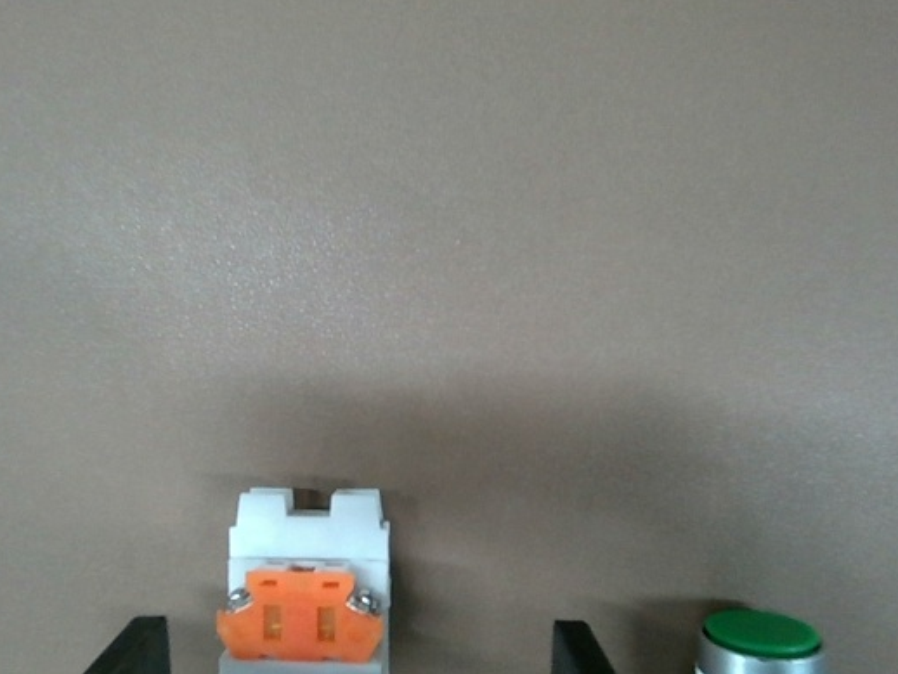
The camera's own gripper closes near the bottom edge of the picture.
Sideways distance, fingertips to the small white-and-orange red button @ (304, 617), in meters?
left 0.012 m
